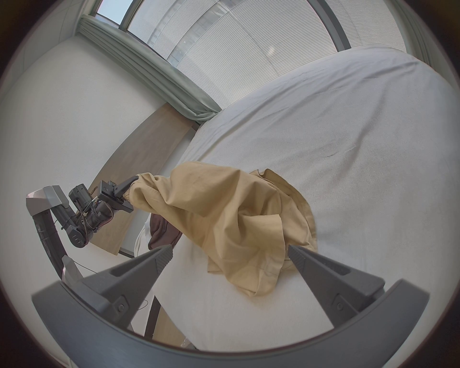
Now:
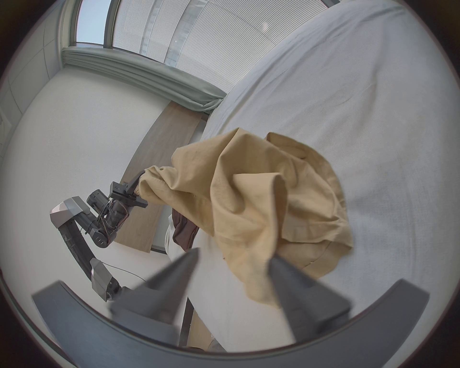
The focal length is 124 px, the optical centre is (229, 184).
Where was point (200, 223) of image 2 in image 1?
[190, 235]
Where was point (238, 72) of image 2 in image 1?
[237, 92]
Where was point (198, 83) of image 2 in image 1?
[197, 92]
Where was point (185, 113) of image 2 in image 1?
[177, 118]
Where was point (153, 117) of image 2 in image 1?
[145, 114]
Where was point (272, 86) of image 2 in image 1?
[269, 120]
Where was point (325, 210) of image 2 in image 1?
[300, 237]
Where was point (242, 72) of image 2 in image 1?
[240, 92]
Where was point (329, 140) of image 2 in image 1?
[311, 185]
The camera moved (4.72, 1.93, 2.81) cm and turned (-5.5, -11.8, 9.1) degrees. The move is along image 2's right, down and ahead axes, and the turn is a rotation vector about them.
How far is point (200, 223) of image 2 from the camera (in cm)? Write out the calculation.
Match in image 1: (190, 235)
Lens distortion: small
With the camera's turn undone = (190, 235) rotated by (5.5, 11.8, -9.1) degrees = (224, 223)
Disparity in x = 224 − 200 = 24 px
Pixels from centre = 224 − 229 = -5 px
Depth = (focal length × move right − pixels from centre × move ahead) ÷ disparity = (124 × 4.72 − (-5) × 2.81) ÷ 24 = (585.28 − (-14.05)) ÷ 24 = 599.33 ÷ 24 = 25.0 cm
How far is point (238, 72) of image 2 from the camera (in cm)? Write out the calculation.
Match in image 1: (237, 92)
Lens distortion: too large to triangulate
Depth by eye ≈ 94.1 cm
